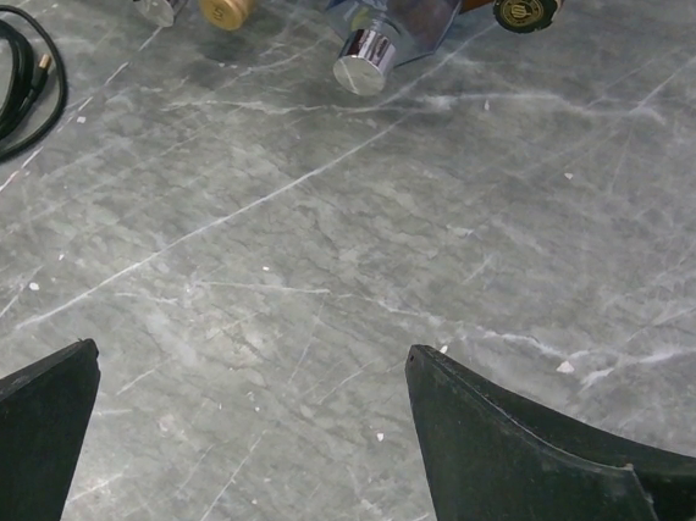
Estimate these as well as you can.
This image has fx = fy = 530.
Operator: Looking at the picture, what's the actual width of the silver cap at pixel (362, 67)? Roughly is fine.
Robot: 3 centimeters.
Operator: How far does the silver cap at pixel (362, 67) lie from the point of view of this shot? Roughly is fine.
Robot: 32 centimeters.
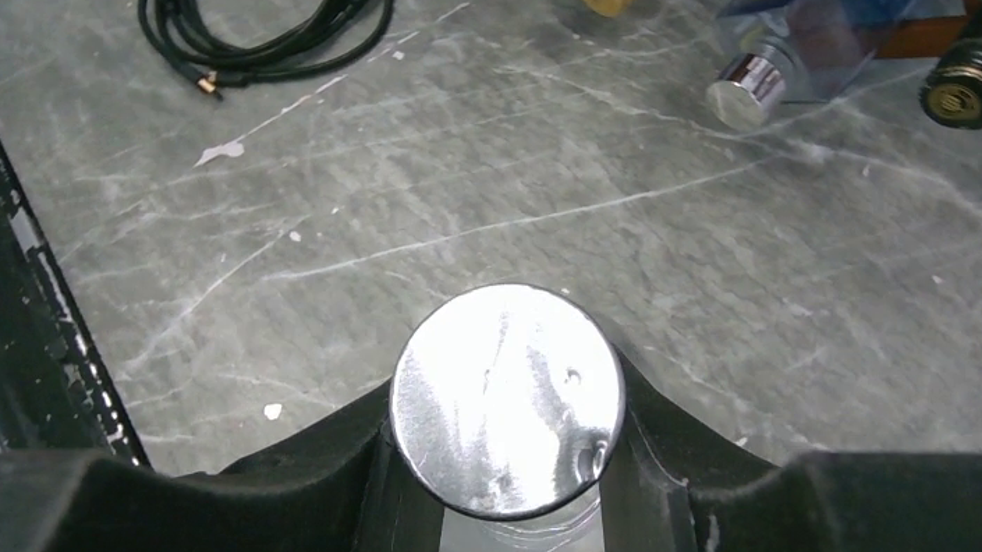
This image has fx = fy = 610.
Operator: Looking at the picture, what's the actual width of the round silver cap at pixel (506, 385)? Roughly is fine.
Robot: 3 centimeters.
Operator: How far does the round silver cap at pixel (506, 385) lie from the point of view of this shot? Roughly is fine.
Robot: 9 centimeters.
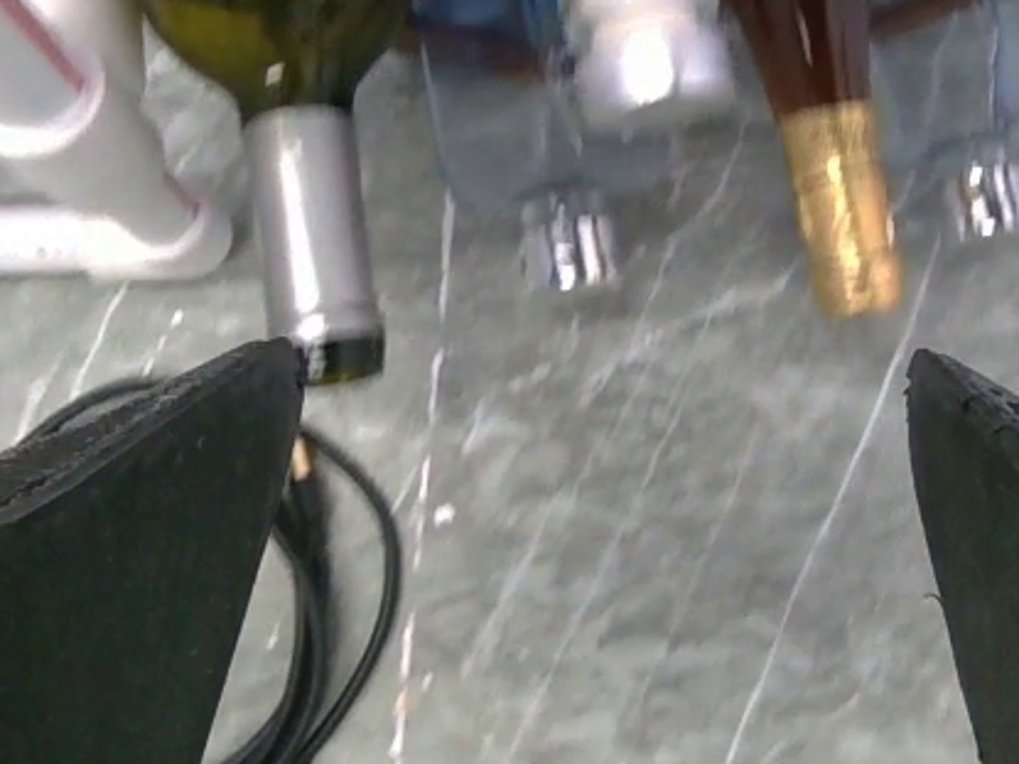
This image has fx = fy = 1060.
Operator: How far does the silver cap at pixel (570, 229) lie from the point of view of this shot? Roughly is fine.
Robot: 35 centimeters.
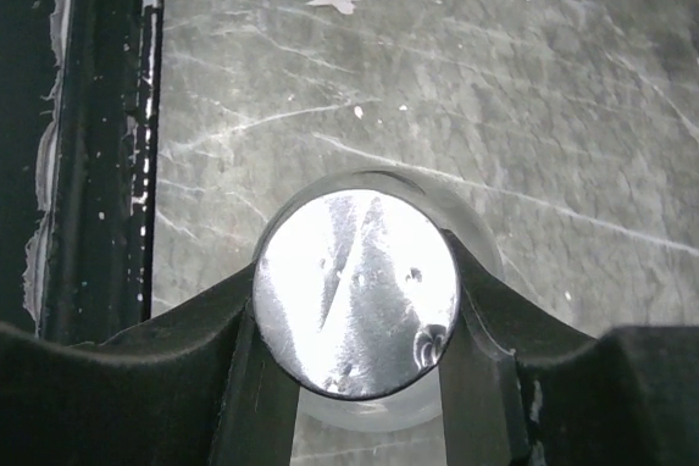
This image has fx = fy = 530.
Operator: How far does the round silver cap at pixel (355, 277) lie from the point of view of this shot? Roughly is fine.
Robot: 9 centimeters.
